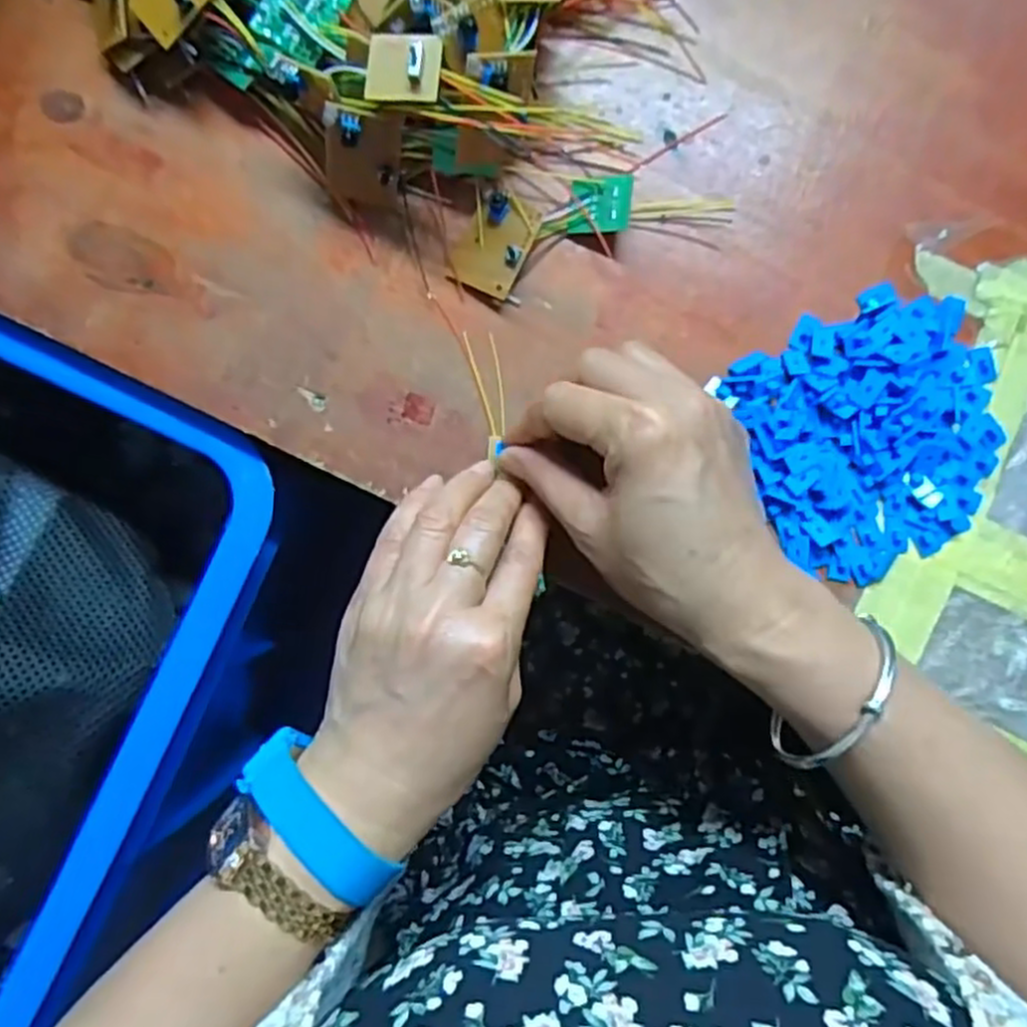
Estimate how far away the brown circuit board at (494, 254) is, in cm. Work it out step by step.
Edge pixels: (515, 195), (468, 288)
True span ≈ 4.7 cm
Apparent span = √((515 - 468)² + (288 - 195)²) = 104 px
Focal length ≈ 760 px
Depth = focal length · true span / apparent span = 760 · 4.7 / 104 = 34.3 cm
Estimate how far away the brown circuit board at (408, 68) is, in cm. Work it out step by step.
Edge pixels: (366, 67), (441, 67)
True span ≈ 2.9 cm
Apparent span = 441 - 366 = 75 px
Depth = focal length · true span / apparent span = 760 · 2.9 / 75 = 29.4 cm
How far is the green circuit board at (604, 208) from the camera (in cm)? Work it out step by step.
Edge pixels: (571, 199), (632, 199)
True span ≈ 2.7 cm
Apparent span = 632 - 571 = 61 px
Depth = focal length · true span / apparent span = 760 · 2.7 / 61 = 33.6 cm
